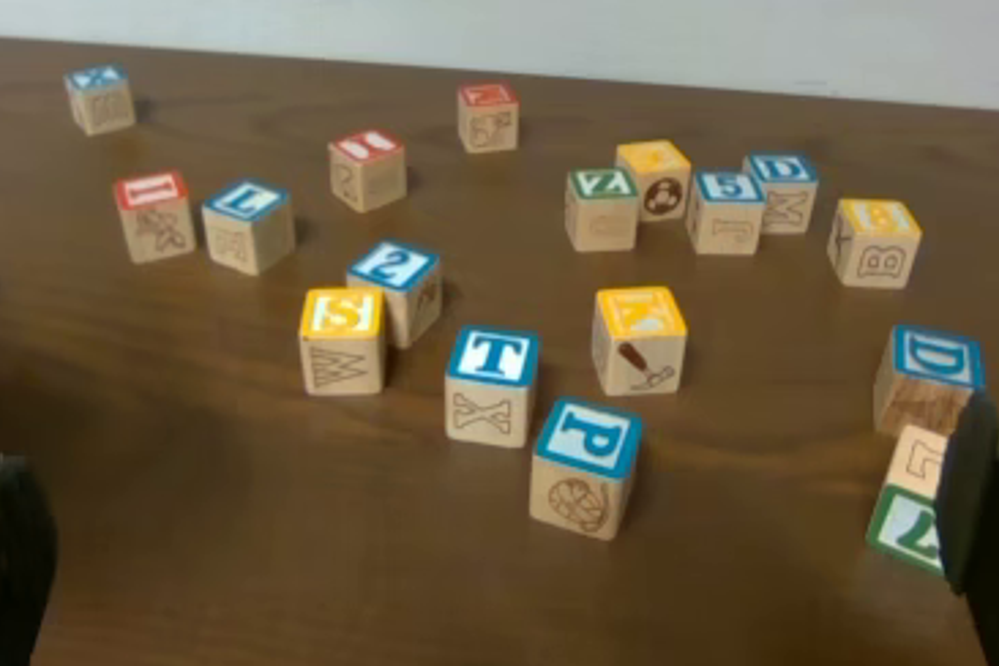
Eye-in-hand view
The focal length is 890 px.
**If paper is unrolled rightward across the image from beyond both, which of the paler cube near (642,328) or the yellow block near (345,312) vanishes under it second?**
the paler cube

**With the camera turned upside down around its lens axis, which side of the yellow block near (345,312) would the paler cube near (642,328) be on, left or right?**
left

